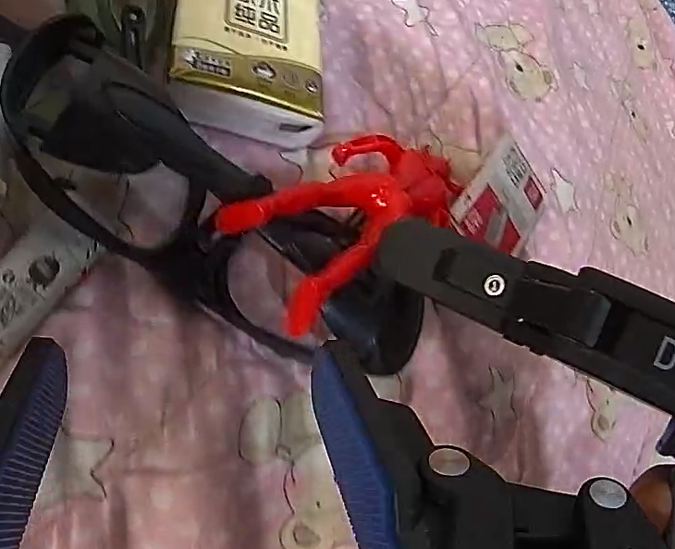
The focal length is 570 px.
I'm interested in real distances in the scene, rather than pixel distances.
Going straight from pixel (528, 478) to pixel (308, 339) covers 5.1 inches.
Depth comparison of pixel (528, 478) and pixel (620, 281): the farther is pixel (528, 478).
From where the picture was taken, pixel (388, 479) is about 3.2 inches away.
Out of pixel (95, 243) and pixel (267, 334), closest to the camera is pixel (95, 243).
